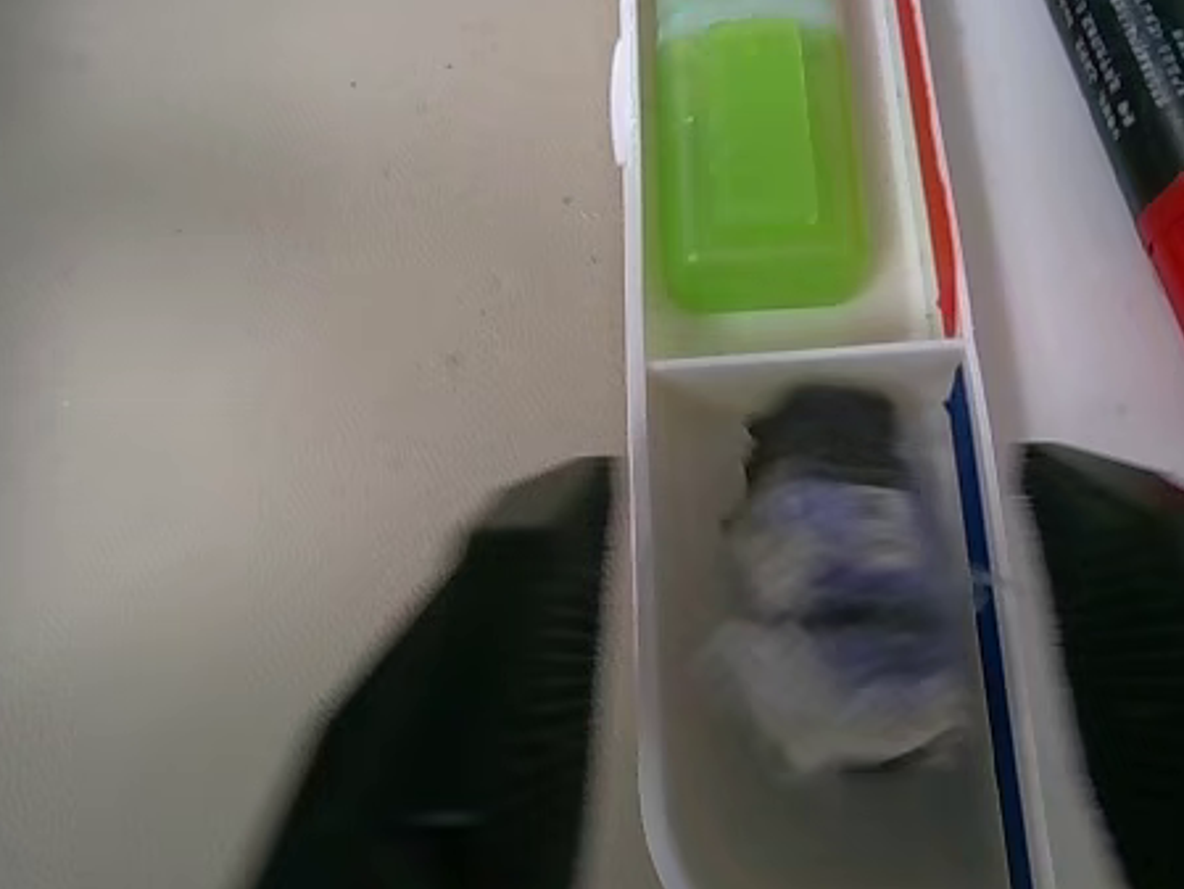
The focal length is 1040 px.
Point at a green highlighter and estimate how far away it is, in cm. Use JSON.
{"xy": [760, 170], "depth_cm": 13.2}
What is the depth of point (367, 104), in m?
0.159
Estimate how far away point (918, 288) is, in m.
0.137
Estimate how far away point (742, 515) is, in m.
0.121
